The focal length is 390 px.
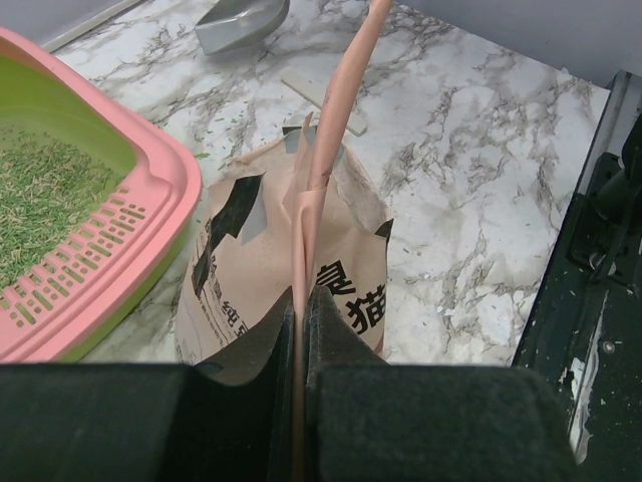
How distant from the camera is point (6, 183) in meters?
0.41

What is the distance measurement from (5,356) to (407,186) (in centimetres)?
41.2

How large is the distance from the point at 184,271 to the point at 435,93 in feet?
1.41

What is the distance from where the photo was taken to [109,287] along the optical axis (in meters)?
0.30

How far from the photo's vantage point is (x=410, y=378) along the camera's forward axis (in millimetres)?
33

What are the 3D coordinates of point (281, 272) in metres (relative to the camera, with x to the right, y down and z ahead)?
(-0.019, 0.012, 0.174)

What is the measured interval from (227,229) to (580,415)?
14.45 inches

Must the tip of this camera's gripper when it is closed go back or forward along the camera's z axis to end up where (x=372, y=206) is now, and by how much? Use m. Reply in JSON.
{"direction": "forward", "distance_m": 0.064}

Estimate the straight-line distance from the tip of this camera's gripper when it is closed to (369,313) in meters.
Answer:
0.08

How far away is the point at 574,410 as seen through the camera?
36.2 centimetres

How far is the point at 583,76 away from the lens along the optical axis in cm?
65.7

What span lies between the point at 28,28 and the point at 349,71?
643 millimetres

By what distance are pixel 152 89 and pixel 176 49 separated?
0.303ft

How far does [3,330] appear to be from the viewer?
0.872ft

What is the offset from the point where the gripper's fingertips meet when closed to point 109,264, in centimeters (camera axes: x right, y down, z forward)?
(-15.6, -0.5, 14.8)

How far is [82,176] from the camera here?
0.44 metres

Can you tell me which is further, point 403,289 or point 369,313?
point 403,289

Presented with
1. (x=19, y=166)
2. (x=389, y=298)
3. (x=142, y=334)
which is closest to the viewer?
(x=142, y=334)

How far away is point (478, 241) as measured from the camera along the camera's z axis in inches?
17.70

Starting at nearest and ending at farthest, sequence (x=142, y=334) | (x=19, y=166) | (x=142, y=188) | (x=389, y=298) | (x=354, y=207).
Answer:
1. (x=354, y=207)
2. (x=142, y=188)
3. (x=142, y=334)
4. (x=389, y=298)
5. (x=19, y=166)

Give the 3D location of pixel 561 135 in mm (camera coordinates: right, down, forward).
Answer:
(335, -157, 552)

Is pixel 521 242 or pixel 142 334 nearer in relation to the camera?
pixel 142 334

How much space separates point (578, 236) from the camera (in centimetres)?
45.6

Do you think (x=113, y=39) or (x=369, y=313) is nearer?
(x=369, y=313)

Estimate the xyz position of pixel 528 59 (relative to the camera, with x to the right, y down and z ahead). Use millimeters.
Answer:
(333, -305, 638)

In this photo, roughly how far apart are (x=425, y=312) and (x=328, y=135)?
30.5cm

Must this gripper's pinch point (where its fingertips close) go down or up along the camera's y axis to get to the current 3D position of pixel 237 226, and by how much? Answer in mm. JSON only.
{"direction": "up", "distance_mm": 28}
